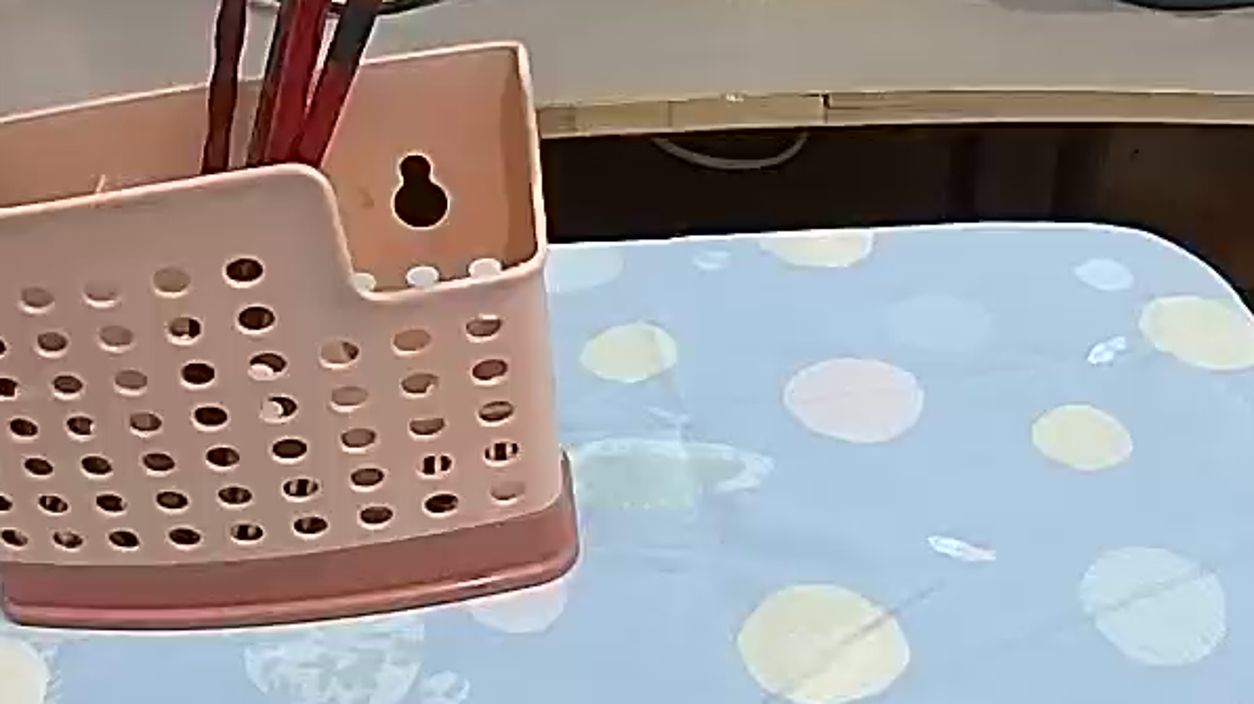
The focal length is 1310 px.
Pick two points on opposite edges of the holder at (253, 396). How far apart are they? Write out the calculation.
True span ≈ 16.1 cm
Opposite edges: (175, 89), (251, 624)
Apparent span = √((251 − 175)² + (624 − 89)²) = 540 px
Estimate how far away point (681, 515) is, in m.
0.404
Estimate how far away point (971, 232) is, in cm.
52.3
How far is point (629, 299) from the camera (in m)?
0.507
